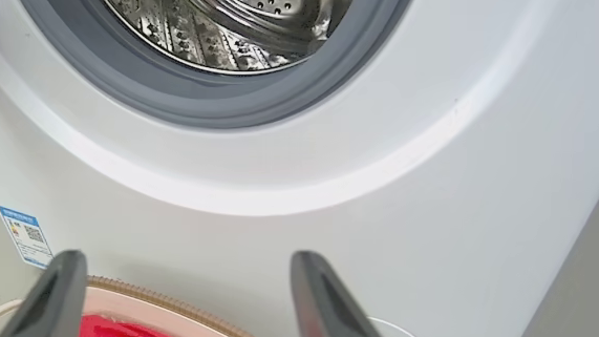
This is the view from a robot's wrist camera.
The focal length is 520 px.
Looking through the camera, point (151, 298) is about 50.8 centimeters away.
Between point (131, 42) and point (421, 47), the more distant from the lens is point (131, 42).
The distance from point (151, 298) to point (131, 42) is 25.7 centimeters.
Point (532, 293) appears at a camera distance of 43.7 centimeters.
Relative to the camera, point (156, 257) sits at a depth of 56.0 centimeters.
